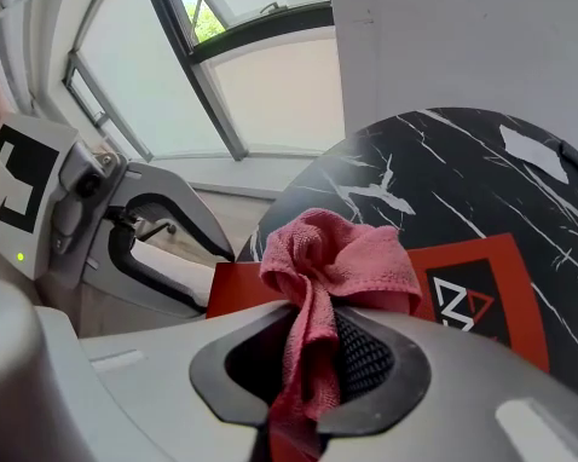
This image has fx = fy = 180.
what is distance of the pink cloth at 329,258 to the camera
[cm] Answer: 11.0 cm.
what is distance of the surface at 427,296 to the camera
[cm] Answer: 9.7 cm.
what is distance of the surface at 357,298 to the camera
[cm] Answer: 9.1 cm.
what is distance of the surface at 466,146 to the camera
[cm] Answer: 17.2 cm.
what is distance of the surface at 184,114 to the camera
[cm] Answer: 122.0 cm.
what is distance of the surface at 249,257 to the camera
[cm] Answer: 19.5 cm.
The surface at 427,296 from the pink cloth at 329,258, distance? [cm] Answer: 7.1 cm.
